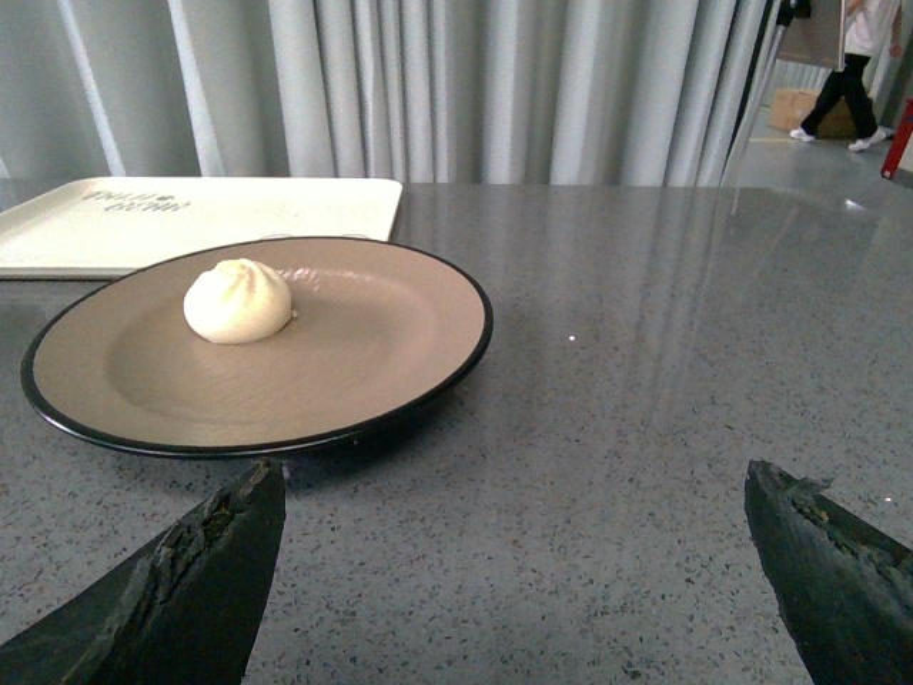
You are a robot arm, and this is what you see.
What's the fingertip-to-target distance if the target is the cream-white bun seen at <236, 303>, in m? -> 0.245 meters.
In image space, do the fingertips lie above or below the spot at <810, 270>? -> Below.
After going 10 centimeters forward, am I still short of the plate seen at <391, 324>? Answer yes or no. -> Yes.
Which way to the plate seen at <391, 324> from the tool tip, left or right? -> Left.
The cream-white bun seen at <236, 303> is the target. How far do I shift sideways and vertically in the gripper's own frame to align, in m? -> Left 0.127 meters and down 0.061 meters.
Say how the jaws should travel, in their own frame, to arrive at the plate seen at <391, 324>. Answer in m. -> Left 0.047 meters, down 0.085 meters and forward 0.220 meters.
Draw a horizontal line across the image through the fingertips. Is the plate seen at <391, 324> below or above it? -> Above.
